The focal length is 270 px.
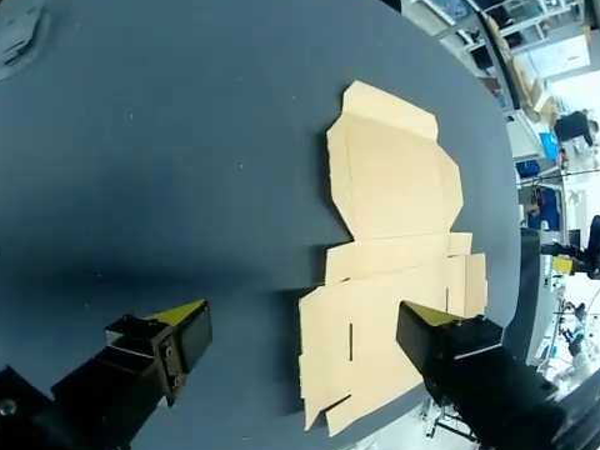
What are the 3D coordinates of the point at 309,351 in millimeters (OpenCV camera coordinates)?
(8, 116, 221)

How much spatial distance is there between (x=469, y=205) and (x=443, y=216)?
107mm

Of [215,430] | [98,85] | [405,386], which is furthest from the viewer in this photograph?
[405,386]

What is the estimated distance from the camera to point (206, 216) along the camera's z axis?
19.4 centimetres

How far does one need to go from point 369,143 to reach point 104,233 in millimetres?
273

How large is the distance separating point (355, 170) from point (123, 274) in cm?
23.5

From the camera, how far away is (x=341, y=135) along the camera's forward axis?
0.254 meters

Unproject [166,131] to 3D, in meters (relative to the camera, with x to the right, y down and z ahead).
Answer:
(-0.106, -0.073, 0.180)

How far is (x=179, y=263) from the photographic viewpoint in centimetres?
18.2

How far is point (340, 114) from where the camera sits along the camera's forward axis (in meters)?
0.263

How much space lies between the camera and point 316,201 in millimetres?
242

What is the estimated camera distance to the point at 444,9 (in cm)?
178.6

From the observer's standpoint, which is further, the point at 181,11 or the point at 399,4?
the point at 399,4

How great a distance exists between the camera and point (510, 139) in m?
2.517

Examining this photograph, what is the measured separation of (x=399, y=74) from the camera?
32.5 centimetres

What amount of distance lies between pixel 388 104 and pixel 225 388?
357 millimetres

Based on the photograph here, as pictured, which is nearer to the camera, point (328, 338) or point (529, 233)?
point (328, 338)

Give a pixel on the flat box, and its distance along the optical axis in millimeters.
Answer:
(386, 245), 282 millimeters
